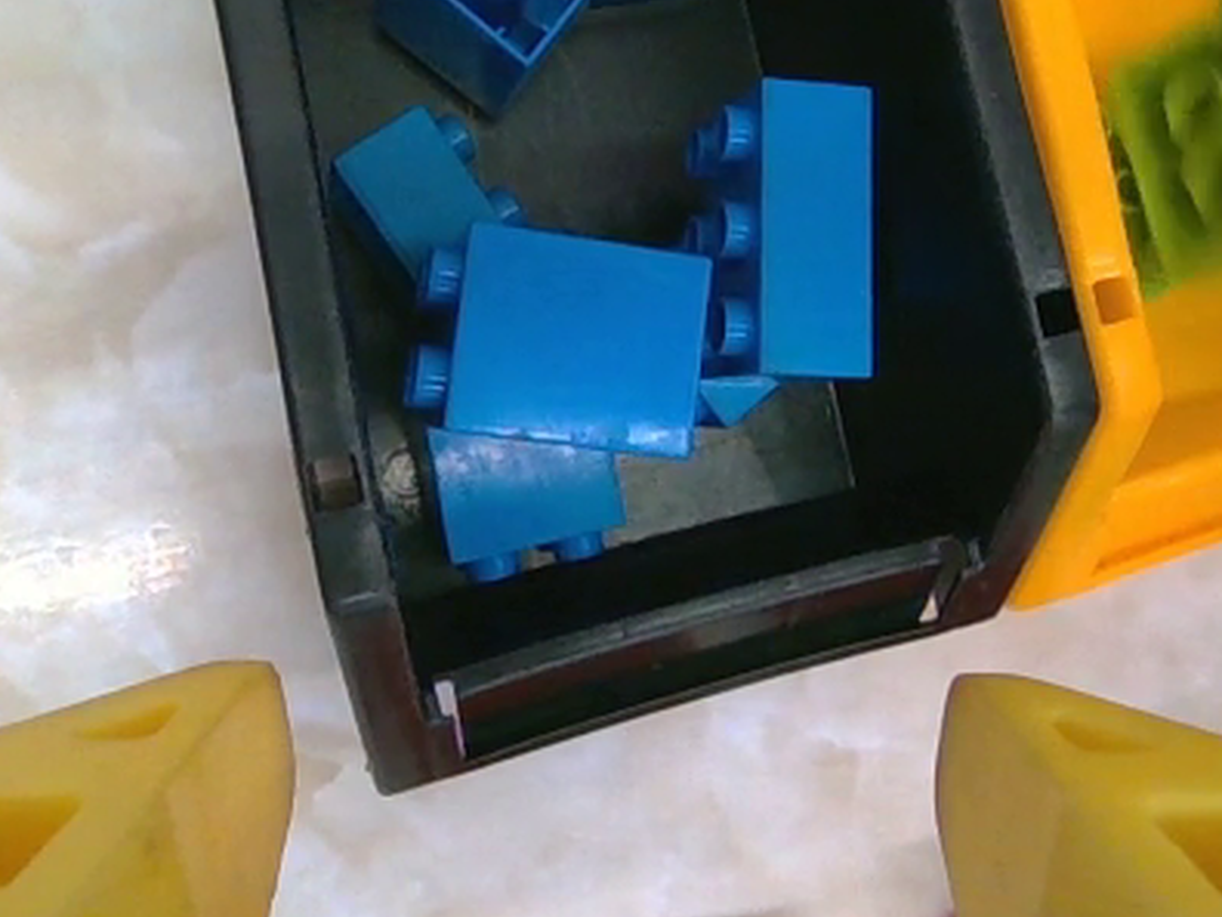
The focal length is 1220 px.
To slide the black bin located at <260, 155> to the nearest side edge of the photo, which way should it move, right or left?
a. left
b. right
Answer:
a.
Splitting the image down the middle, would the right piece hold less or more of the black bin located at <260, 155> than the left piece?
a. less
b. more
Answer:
a.
